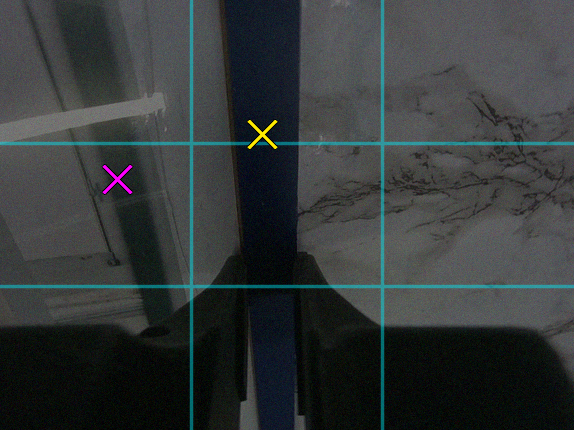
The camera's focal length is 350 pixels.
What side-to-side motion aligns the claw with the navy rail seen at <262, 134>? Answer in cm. Estimate: 0.3cm to the left.
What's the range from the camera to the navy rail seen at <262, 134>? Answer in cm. The camera is 12.1cm from the navy rail seen at <262, 134>.
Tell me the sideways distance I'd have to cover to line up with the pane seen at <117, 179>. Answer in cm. Should be 5.6cm to the left.
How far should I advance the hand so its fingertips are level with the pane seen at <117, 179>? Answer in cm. About 1.2cm, forward only.
